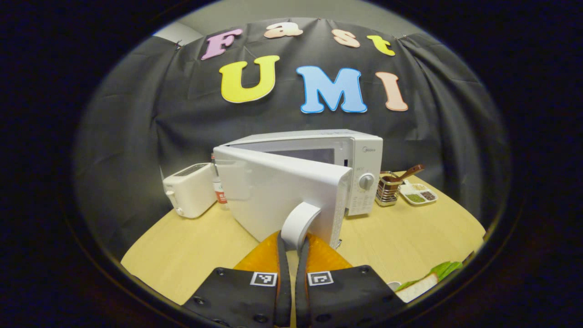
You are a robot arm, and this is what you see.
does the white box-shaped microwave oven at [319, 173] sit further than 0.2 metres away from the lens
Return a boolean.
false
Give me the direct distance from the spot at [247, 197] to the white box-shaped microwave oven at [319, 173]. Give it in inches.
roughly 6.9 inches
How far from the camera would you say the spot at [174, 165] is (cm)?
roughly 72.2 centimetres
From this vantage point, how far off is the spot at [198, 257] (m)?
roughly 0.263 metres
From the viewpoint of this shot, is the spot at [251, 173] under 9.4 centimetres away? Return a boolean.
false
